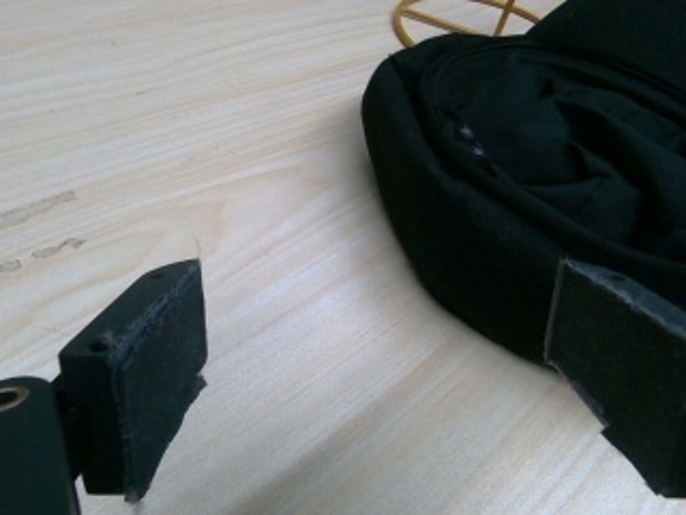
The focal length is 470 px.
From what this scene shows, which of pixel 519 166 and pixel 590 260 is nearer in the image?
pixel 590 260

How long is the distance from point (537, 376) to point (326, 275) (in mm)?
95

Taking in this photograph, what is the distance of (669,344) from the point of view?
0.229 feet

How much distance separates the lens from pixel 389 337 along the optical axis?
0.614ft

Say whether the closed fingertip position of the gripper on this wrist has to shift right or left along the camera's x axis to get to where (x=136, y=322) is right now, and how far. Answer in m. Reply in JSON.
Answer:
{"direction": "left", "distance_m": 0.040}

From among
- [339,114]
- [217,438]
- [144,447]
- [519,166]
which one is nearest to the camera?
[144,447]

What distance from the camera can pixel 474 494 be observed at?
15.6 centimetres

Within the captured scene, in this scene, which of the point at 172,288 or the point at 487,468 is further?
the point at 487,468

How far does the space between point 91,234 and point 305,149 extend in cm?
11.3

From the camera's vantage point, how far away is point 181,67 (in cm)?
27.1

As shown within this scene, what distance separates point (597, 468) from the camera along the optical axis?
16.9 centimetres

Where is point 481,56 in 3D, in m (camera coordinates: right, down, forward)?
(0.075, -0.109, 0.252)

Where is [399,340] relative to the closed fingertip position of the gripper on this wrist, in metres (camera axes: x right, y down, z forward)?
(0.015, 0.026, 0.074)

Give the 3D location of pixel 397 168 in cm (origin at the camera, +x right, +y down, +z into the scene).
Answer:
(2.4, -3.9, 20.5)

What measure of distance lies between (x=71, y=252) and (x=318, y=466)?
126mm

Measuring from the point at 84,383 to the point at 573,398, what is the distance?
181 millimetres

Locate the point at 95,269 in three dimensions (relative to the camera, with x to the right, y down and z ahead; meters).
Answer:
(-0.097, 0.005, 0.181)

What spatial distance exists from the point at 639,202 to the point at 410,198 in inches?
3.66

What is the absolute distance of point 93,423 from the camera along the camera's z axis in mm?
66

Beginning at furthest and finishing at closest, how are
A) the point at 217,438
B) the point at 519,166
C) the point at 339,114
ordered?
the point at 339,114
the point at 519,166
the point at 217,438

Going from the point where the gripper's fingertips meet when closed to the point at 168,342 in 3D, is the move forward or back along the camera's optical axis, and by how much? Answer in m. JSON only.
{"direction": "back", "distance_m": 0.034}

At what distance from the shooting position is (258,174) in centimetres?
22.9

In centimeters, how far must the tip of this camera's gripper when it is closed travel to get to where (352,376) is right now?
7.1

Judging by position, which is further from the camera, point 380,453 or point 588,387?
point 380,453

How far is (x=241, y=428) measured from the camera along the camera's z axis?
0.155 metres

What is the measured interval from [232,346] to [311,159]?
113 millimetres

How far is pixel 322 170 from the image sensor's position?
9.46 inches
